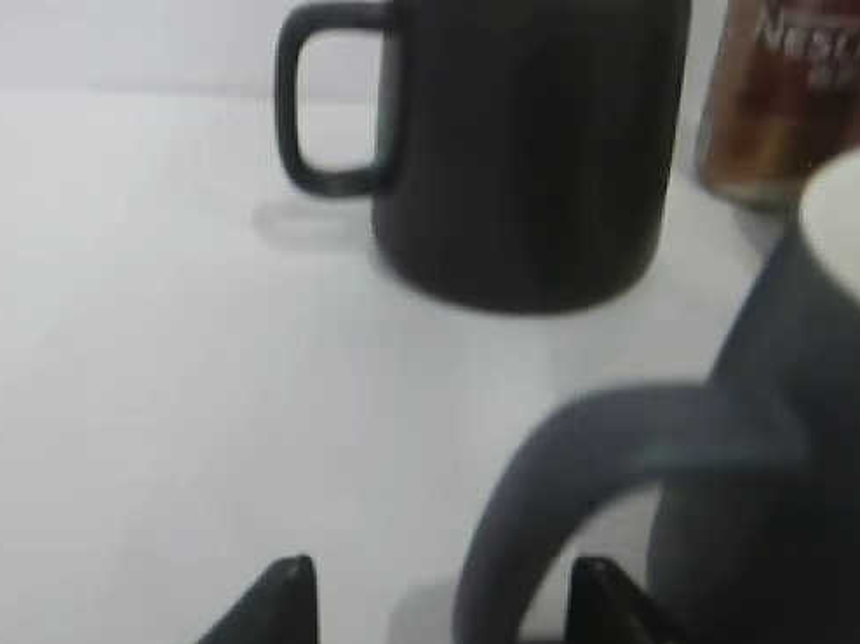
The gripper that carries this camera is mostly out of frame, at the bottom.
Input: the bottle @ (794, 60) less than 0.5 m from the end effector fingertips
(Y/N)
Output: Y
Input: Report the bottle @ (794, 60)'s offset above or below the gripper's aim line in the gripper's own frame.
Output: 0.075 m up
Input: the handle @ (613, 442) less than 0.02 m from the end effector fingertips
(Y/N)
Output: N
